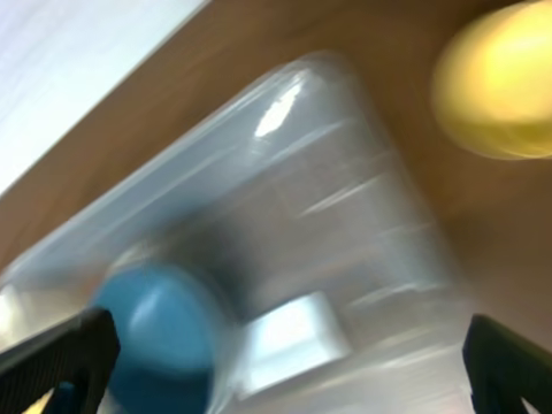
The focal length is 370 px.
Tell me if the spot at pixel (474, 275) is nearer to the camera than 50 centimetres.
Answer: Yes
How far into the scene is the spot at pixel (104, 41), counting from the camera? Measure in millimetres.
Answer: Roughly 435 millimetres
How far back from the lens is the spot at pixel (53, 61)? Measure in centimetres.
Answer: Roughly 43.4 centimetres
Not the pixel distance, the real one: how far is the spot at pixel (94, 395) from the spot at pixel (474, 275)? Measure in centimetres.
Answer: Roughly 33.4 centimetres
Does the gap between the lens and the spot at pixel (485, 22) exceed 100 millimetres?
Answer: Yes
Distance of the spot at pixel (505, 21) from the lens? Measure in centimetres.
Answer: Roughly 31.8 centimetres
